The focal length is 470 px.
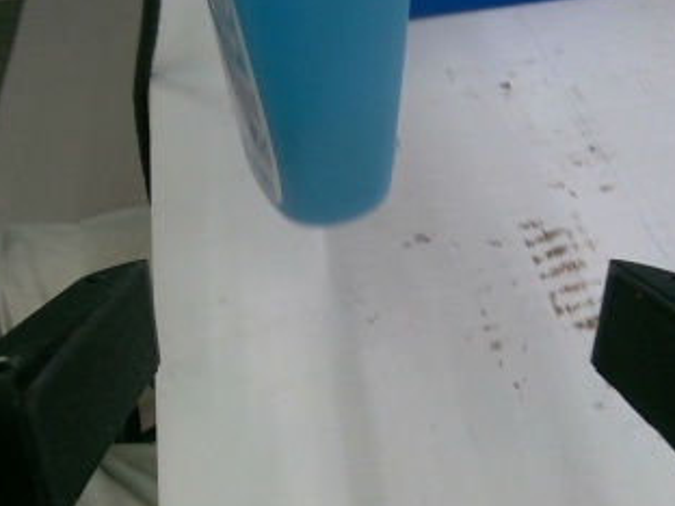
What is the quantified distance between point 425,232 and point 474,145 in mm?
77

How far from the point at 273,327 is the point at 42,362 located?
20.4 centimetres

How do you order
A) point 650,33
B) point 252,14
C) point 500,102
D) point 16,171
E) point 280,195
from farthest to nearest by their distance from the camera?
point 16,171
point 650,33
point 500,102
point 280,195
point 252,14

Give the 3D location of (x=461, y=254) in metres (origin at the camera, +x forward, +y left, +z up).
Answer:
(0.281, -0.074, -0.001)

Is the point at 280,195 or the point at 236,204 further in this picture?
the point at 236,204

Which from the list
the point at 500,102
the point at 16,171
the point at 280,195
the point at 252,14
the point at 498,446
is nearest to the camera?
the point at 252,14

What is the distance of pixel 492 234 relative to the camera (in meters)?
0.287

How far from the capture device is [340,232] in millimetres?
290

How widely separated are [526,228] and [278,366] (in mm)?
170

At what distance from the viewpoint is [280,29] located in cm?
7.8

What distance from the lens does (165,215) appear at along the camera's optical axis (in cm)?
29.9

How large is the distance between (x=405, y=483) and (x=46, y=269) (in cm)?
35.5

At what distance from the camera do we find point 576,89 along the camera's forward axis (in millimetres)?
339

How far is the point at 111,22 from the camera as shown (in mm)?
1306

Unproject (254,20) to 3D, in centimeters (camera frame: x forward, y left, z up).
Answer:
(7.8, 1.4, 3.9)

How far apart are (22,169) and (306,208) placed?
1.227 metres

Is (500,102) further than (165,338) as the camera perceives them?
Yes

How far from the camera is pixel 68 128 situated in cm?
113.4

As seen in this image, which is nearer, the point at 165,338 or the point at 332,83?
the point at 332,83

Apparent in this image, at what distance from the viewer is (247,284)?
0.276 metres

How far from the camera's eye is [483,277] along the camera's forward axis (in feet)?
0.900

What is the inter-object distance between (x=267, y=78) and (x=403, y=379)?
7.76 inches

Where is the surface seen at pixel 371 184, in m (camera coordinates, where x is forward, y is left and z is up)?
(0.109, -0.008, 0.016)
